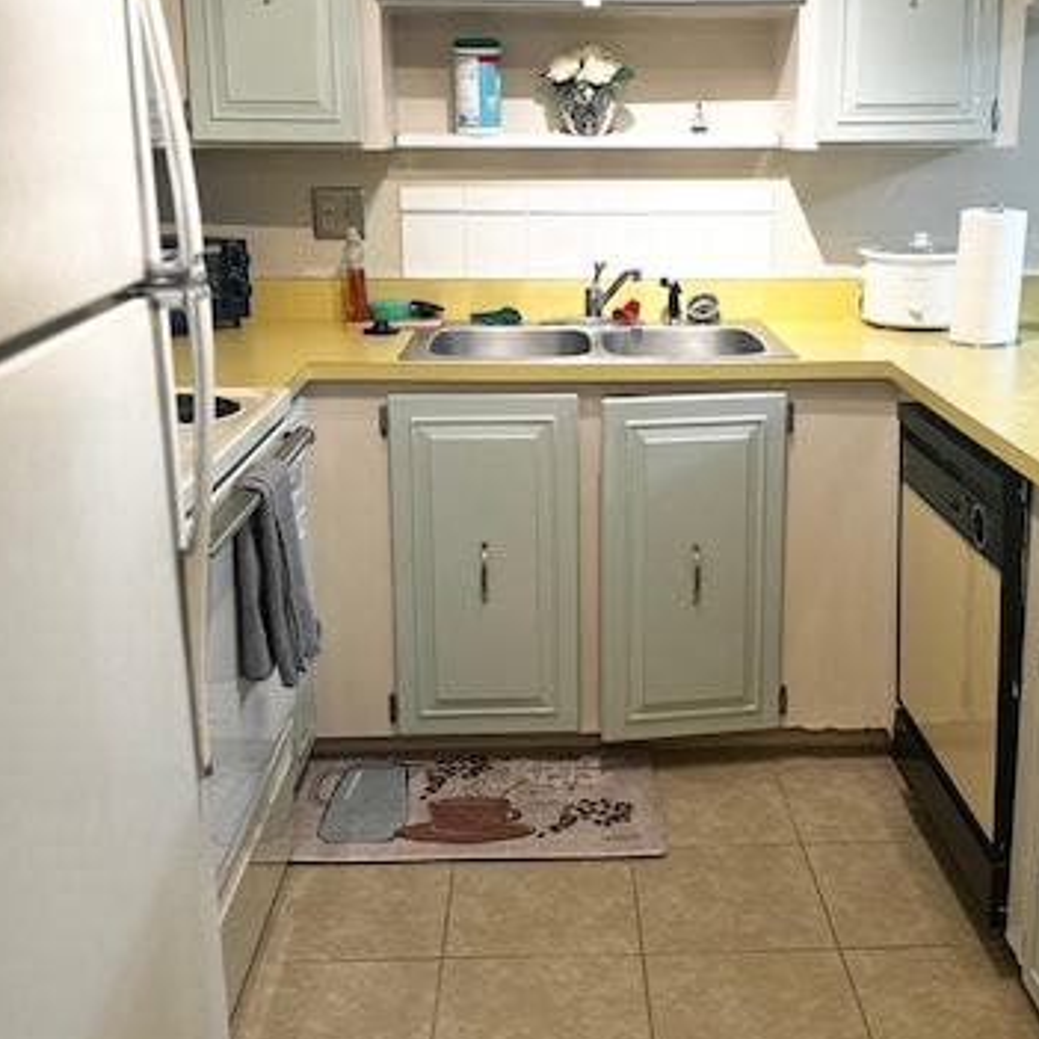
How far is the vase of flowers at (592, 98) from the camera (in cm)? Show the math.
Edges: (587, 47), (587, 138)
Real span ≈ 21.6 cm
Span in pixels = 138 - 47 = 91 px
Focal length ≈ 1250 px
Distance from the camera = focal length · real span / span in pixels = 1250 · 21.6 / 91 = 296.7 cm
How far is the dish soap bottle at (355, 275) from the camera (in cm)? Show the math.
Edges: (349, 228), (357, 324)
Real span ≈ 23.7 cm
Span in pixels = √((357 - 349)² + (324 - 228)²) = 96 px
Distance from the camera = focal length · real span / span in pixels = 1250 · 23.7 / 96 = 308.6 cm
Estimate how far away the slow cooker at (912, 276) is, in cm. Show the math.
Edges: (916, 232), (916, 330)
Real span ≈ 22.8 cm
Span in pixels = 330 - 232 = 98 px
Distance from the camera = focal length · real span / span in pixels = 1250 · 22.8 / 98 = 290.8 cm
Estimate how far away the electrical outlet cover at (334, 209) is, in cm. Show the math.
Edges: (310, 213), (366, 213)
Real span ≈ 13.9 cm
Span in pixels = 366 - 310 = 56 px
Distance from the camera = focal length · real span / span in pixels = 1250 · 13.9 / 56 = 310.3 cm
